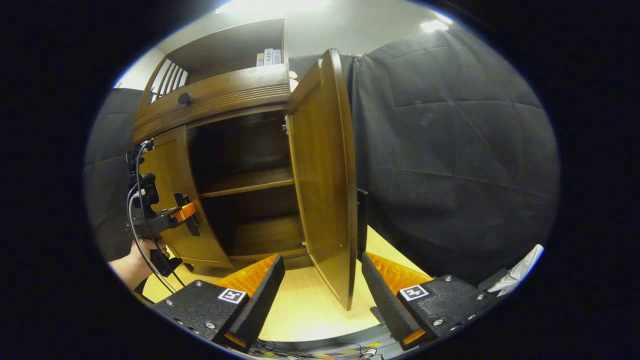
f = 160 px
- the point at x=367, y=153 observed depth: 102 centimetres
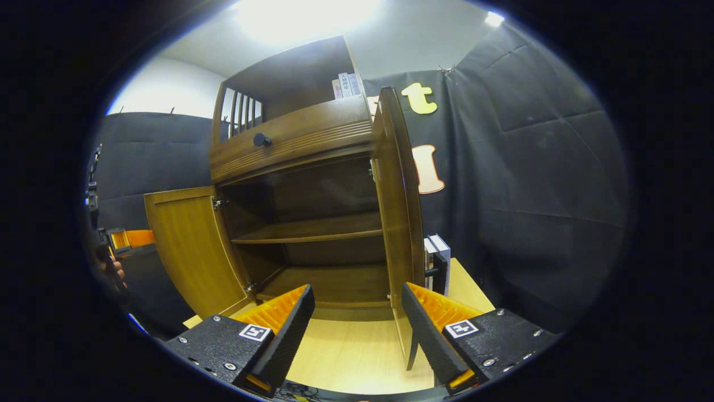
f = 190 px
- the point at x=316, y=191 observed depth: 79 centimetres
